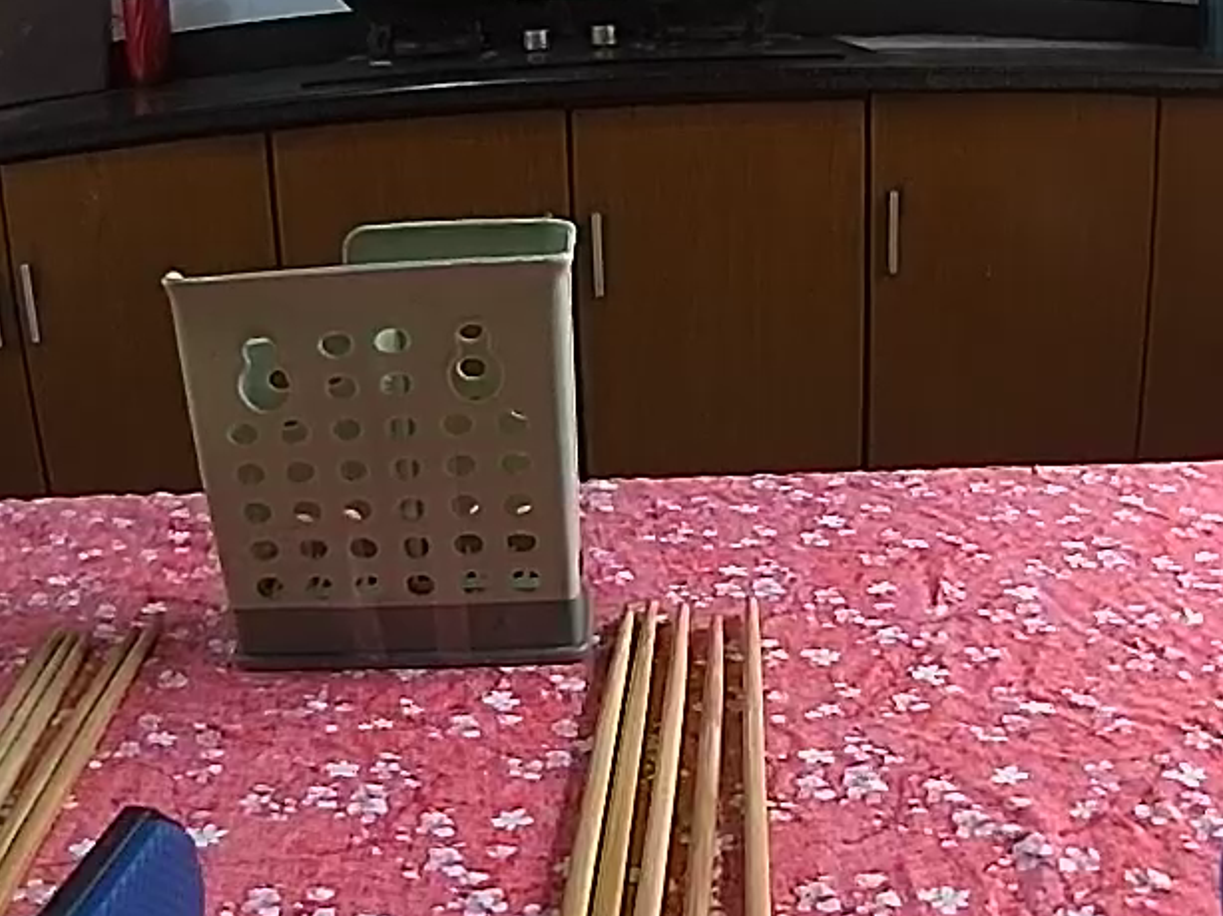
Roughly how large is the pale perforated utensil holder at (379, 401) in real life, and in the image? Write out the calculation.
Actual size ~ 15.2 cm
Edge pixels: (368, 227), (387, 661)
Apparent size = sqrt((387 - 368)**2 + (661 - 227)**2) = 434 px
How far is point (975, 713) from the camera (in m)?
0.384
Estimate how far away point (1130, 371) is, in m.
1.665
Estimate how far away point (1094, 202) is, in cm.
157.0
